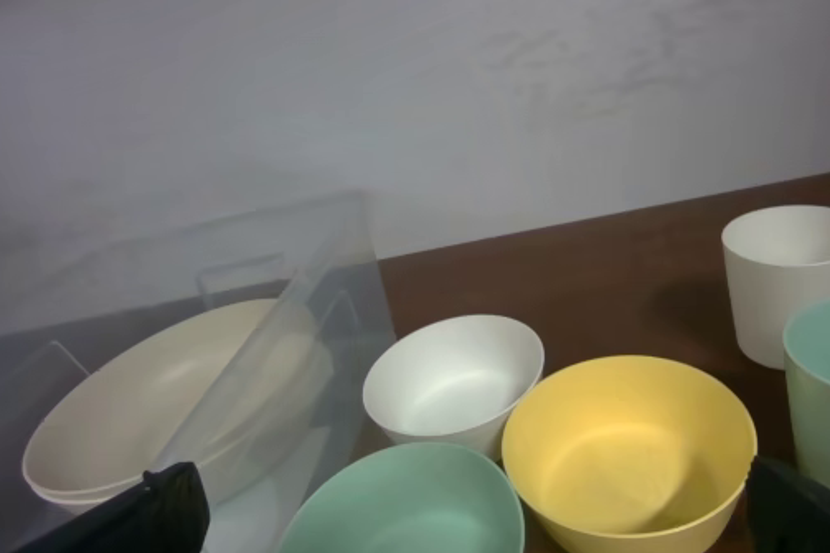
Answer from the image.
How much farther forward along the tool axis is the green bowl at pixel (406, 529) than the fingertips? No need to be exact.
0.14 m.
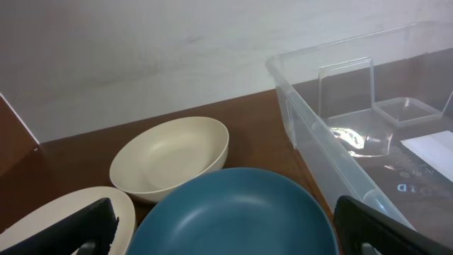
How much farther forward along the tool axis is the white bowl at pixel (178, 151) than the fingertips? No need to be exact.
0.31 m.
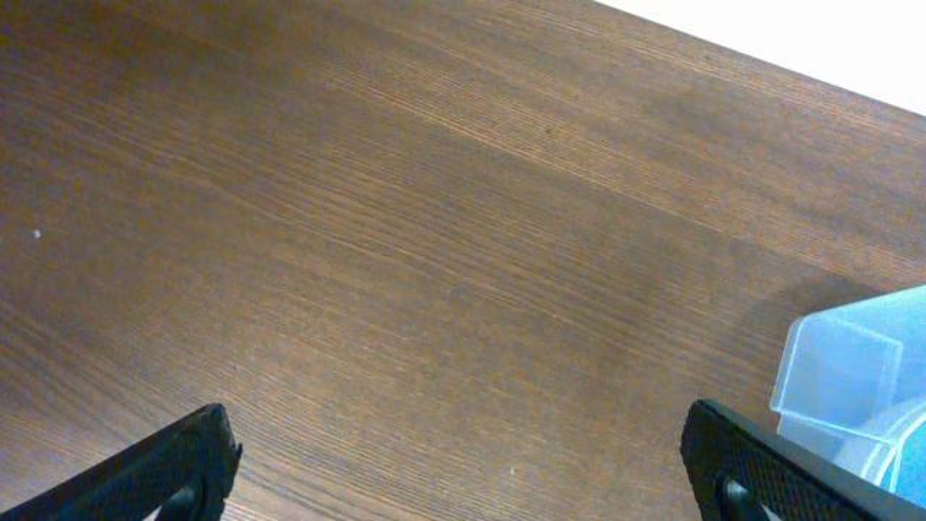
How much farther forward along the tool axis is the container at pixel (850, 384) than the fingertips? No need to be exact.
0.17 m.
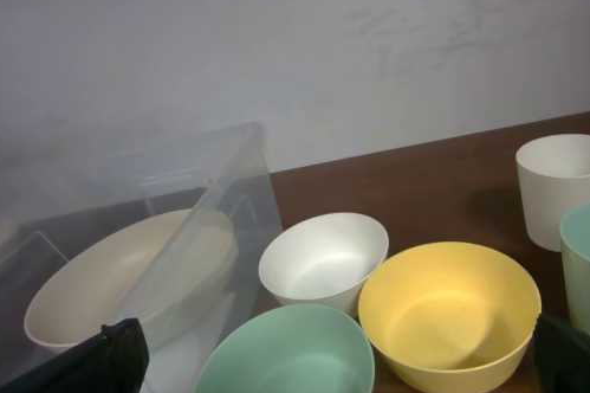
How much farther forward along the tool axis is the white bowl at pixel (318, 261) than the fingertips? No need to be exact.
0.27 m.
